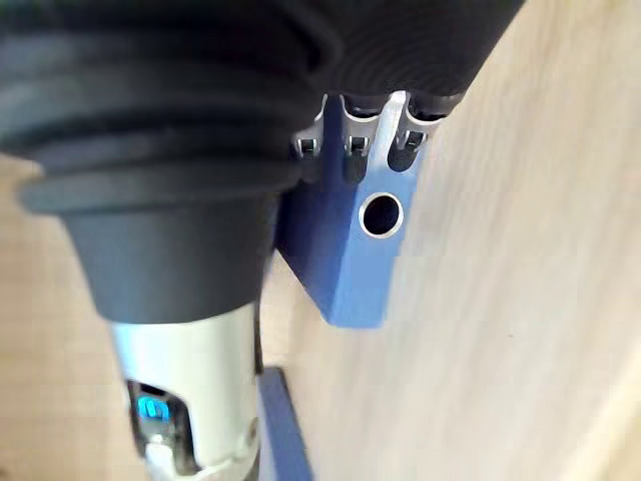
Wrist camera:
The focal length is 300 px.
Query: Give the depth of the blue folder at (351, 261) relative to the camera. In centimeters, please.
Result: Roughly 20.5 centimeters.
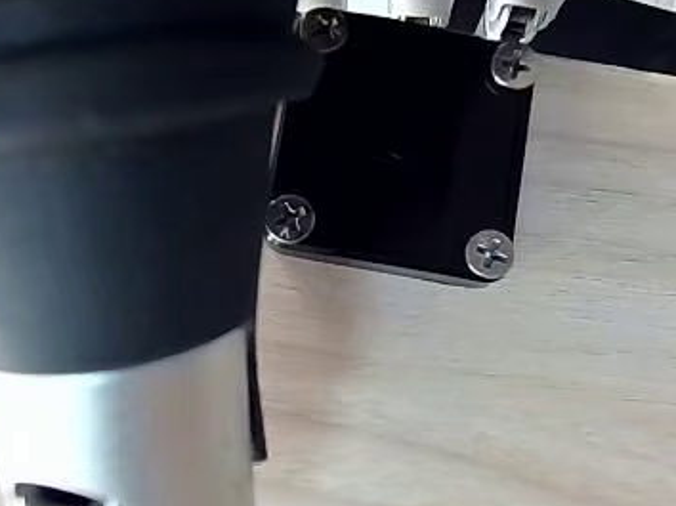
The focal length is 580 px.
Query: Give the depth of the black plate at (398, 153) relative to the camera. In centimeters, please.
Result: Roughly 10.8 centimeters.
